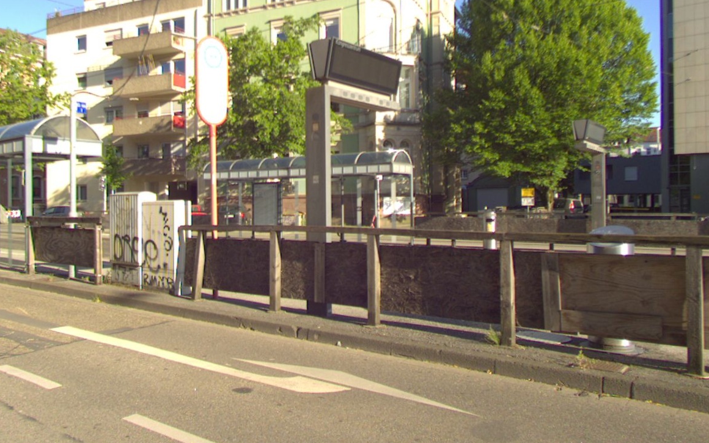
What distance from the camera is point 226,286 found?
7899mm

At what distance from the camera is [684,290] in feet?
16.5

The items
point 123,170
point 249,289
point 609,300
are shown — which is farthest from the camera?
point 123,170

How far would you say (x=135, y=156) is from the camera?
41.8 m

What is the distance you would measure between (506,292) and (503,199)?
47201 mm

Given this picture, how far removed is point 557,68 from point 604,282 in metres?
27.2

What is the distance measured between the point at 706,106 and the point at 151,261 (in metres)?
35.0

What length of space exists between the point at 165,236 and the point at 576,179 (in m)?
68.7

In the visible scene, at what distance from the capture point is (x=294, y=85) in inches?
1339

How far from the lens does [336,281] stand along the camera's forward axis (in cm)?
685

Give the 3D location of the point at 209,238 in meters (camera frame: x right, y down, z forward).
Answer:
(-1.96, 0.23, 8.11)

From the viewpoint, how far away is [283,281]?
732 centimetres

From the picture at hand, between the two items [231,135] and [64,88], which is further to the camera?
[64,88]

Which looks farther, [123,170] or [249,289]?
[123,170]

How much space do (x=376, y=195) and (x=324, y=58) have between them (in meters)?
13.5

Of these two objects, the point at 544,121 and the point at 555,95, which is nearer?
the point at 544,121

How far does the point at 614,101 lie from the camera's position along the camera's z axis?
2989 centimetres

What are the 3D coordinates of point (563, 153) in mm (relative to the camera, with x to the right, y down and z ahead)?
(10793, -3509, 33416)

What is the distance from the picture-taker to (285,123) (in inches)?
1160

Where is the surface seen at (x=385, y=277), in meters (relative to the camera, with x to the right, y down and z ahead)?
(0.31, 0.56, 6.53)

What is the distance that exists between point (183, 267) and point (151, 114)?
35.5 meters

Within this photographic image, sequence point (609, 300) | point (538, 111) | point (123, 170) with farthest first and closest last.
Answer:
1. point (123, 170)
2. point (538, 111)
3. point (609, 300)

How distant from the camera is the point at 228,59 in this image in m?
8.37
